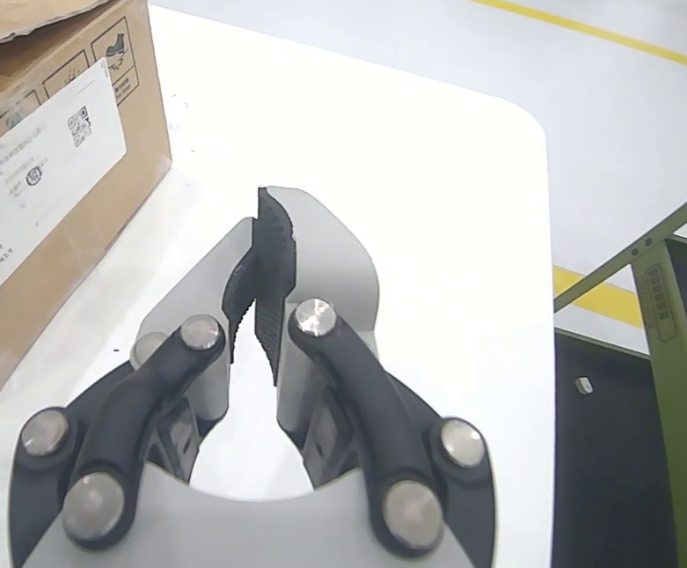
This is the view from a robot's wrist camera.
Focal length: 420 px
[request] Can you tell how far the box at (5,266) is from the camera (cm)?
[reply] 19.9 centimetres
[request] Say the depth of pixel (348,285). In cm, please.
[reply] 9.9 centimetres
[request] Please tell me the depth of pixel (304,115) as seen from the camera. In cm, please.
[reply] 40.9 centimetres
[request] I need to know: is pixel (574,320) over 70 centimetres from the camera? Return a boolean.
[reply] True
